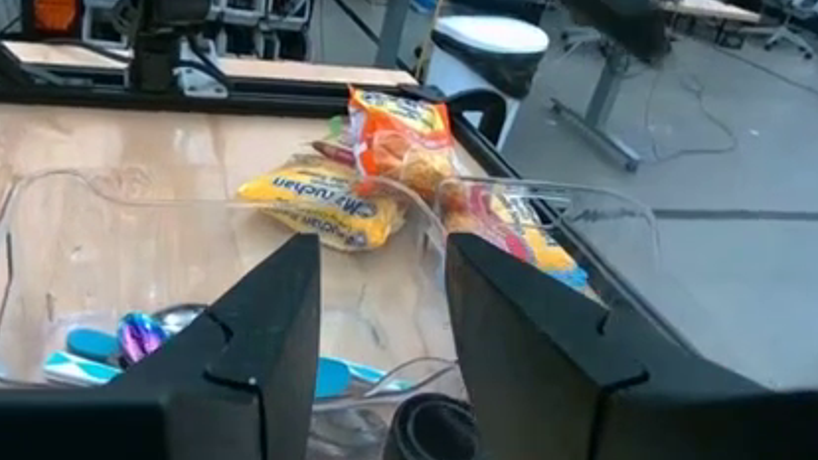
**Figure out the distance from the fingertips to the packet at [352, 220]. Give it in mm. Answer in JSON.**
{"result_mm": 413}

